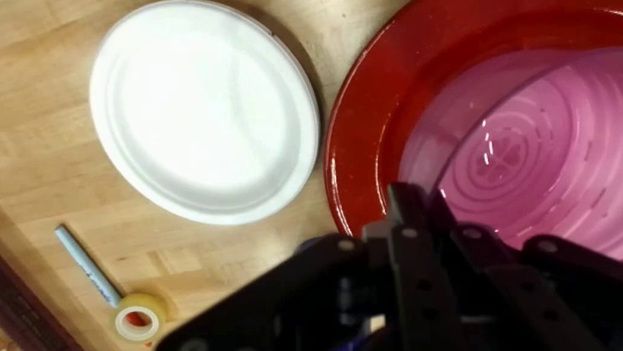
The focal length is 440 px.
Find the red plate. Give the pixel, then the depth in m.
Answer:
(355, 134), 0.268 m

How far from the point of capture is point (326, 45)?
0.267 m

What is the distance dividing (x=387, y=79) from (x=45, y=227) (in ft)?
1.057

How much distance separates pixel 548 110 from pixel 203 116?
0.679 feet

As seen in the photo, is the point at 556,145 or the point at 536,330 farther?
the point at 556,145

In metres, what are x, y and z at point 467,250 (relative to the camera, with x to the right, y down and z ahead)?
(0.042, 0.020, 0.117)

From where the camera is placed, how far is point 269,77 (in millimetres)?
274

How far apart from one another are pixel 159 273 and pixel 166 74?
0.185m

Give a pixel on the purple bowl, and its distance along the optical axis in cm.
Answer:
(600,177), 19.5 cm

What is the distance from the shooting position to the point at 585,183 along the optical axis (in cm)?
19.9

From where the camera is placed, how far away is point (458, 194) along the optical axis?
0.208m

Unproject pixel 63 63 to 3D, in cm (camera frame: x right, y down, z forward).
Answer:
(-17.0, -7.7, 31.3)

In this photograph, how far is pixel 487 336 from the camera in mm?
89

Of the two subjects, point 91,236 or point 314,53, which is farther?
point 91,236

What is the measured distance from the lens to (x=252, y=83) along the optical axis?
28.1 cm

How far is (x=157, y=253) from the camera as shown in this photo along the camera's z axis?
381 millimetres

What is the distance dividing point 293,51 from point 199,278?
0.216 metres

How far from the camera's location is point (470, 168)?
8.05 inches

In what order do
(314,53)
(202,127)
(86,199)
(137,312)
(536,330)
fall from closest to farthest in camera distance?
(536,330)
(314,53)
(202,127)
(86,199)
(137,312)
